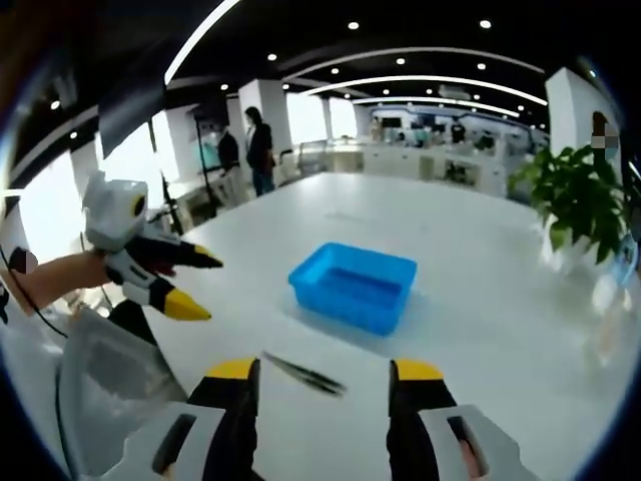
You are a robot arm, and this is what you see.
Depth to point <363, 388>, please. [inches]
Approx. 8.2 in.

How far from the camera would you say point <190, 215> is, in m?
Approx. 2.227 m.

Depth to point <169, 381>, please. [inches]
Approx. 8.3 in.

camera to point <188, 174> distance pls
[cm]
Approx. 304.0 cm.

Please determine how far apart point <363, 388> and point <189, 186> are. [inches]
Approx. 102.2 in.

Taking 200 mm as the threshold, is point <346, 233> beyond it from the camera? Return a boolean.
True

